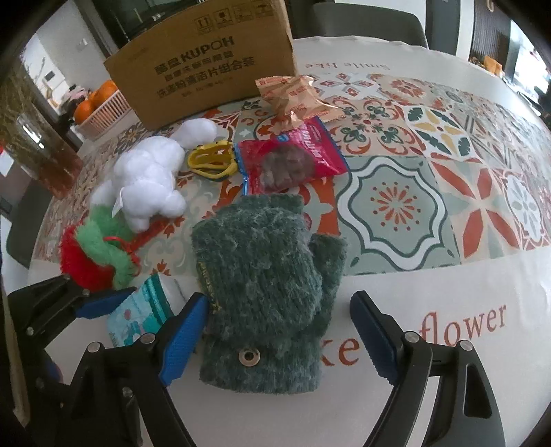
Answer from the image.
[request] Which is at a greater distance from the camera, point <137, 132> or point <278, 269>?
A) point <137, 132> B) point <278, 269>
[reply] A) point <137, 132>
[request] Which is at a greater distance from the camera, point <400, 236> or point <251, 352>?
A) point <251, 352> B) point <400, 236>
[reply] B) point <400, 236>
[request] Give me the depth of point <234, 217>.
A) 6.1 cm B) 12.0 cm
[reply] B) 12.0 cm
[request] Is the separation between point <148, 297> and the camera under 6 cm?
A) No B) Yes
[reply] A) No
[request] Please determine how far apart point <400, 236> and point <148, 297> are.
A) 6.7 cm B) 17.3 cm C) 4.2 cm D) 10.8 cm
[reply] B) 17.3 cm
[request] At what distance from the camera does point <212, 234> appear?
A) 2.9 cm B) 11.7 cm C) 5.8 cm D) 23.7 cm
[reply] B) 11.7 cm
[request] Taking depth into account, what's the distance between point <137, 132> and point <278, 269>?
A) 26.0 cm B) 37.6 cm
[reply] B) 37.6 cm
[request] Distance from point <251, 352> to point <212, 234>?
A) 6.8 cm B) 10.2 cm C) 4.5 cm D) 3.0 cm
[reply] A) 6.8 cm
